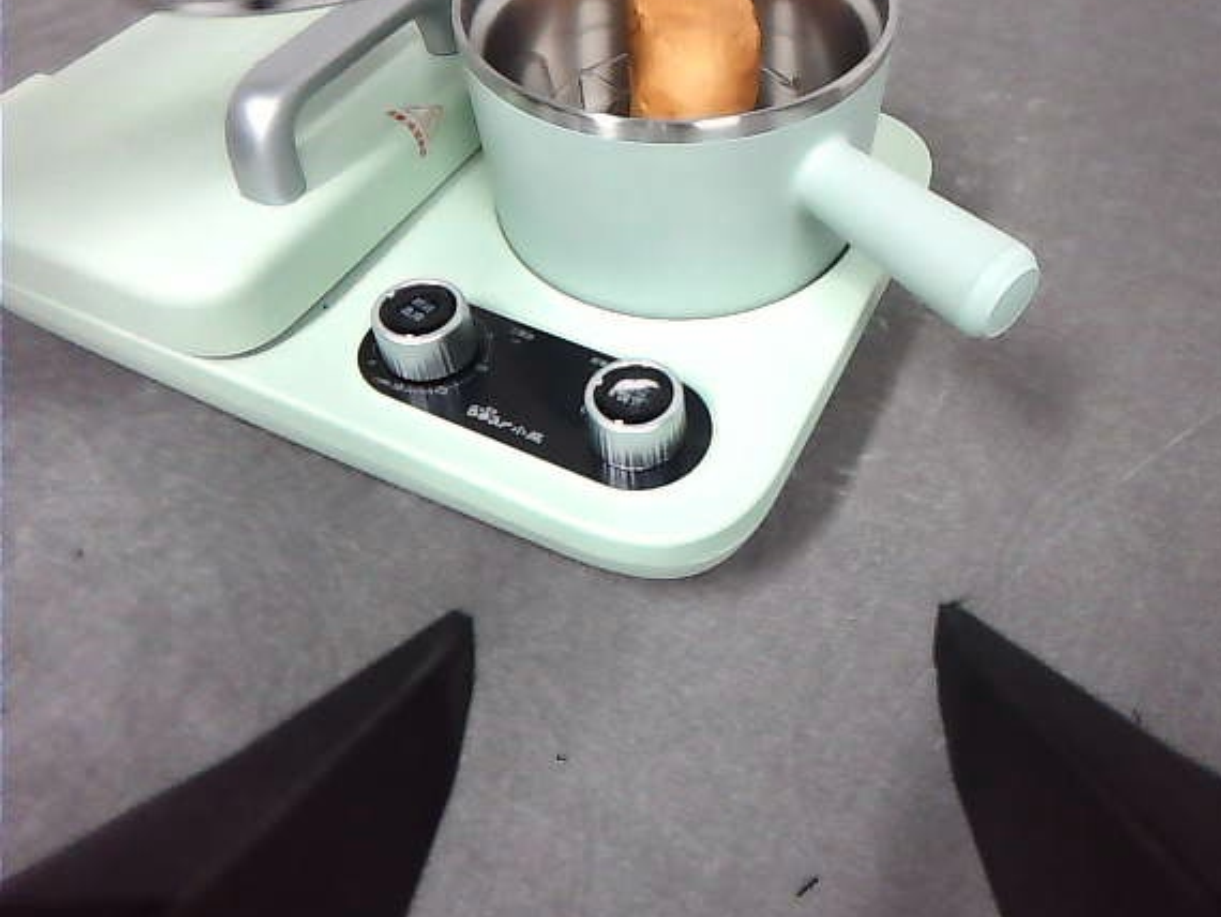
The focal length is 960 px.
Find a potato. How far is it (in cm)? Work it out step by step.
Pixel: (690, 31)
Edge pixels: (631, 35), (762, 32)
Size in pixels = sqrt((762 - 631)^2 + (35 - 32)^2) = 131 px
Real size: about 4.7 cm
Depth = focal length * real size / size in pixels = 960 * 4.7 / 131 = 34.4 cm
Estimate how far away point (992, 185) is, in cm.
50.1
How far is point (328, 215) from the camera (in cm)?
35.7
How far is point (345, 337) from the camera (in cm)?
35.6
